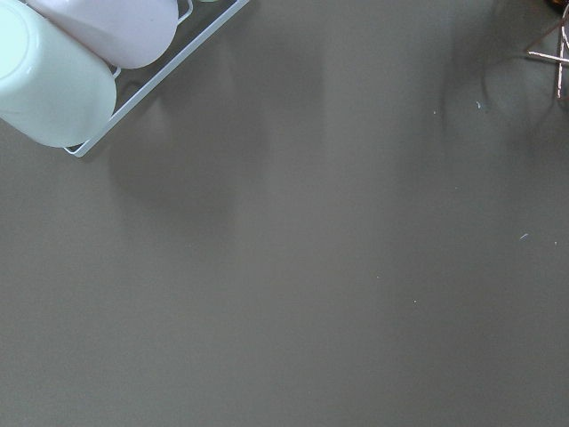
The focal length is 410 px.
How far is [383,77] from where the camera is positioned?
0.402 m

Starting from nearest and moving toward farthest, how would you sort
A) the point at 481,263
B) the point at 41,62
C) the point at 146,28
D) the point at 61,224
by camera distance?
1. the point at 41,62
2. the point at 146,28
3. the point at 61,224
4. the point at 481,263

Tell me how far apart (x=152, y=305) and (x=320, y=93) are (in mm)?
250

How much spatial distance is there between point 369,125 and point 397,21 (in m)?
0.109

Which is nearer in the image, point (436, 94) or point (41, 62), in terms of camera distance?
point (41, 62)

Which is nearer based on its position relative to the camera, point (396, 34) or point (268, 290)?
point (268, 290)

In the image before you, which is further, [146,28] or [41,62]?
[146,28]

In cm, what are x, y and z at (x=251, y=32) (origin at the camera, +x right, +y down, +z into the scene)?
(-3.2, -17.5, 39.4)

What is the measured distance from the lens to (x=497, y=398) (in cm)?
39.0

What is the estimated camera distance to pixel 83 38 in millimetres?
263

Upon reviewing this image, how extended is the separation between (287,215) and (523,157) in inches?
9.49

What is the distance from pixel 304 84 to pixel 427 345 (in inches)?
10.75

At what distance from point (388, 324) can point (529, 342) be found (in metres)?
0.141

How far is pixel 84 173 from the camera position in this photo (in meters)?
0.373

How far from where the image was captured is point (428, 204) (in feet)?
1.303

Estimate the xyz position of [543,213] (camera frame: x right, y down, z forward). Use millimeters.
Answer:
(255, -3, 406)

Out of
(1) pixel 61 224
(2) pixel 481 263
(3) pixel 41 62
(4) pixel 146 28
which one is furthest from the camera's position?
(2) pixel 481 263

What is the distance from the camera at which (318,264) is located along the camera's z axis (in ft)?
1.263

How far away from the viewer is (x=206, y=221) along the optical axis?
379mm

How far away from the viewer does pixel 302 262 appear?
38.4 centimetres

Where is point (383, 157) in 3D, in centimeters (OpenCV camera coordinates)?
(9.5, -5.6, 39.6)

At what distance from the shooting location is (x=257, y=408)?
1.219ft

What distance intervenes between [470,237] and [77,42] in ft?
1.195
